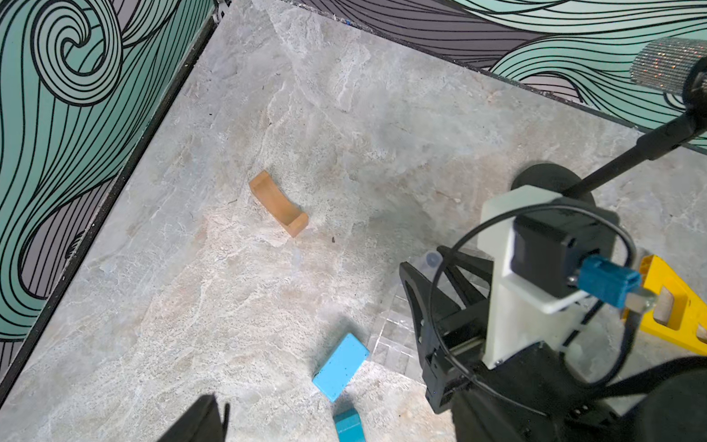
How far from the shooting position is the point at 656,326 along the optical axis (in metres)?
0.38

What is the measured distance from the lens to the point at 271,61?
1.426 ft

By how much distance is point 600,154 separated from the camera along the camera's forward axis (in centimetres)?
47.2

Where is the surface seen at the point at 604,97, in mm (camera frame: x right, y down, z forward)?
(388, -178, 503)

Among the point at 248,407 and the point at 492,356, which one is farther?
the point at 248,407

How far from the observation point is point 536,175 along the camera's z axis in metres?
0.42

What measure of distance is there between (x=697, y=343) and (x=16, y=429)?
729mm

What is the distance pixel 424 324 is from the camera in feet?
0.71

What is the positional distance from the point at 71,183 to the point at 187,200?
0.399ft

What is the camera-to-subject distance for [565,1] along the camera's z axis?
417 millimetres

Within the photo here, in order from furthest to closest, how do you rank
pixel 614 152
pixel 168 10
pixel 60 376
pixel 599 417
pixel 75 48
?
pixel 614 152 → pixel 168 10 → pixel 75 48 → pixel 60 376 → pixel 599 417

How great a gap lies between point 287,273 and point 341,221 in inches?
3.48

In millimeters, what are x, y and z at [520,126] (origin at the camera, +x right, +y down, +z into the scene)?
(243, -127, 466)

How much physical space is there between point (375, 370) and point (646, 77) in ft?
1.20

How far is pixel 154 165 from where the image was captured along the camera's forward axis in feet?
1.18

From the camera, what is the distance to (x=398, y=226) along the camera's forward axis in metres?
0.38

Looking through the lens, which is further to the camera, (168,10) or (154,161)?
(168,10)

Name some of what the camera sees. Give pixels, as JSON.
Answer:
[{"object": "clear organizer", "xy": [398, 340]}]
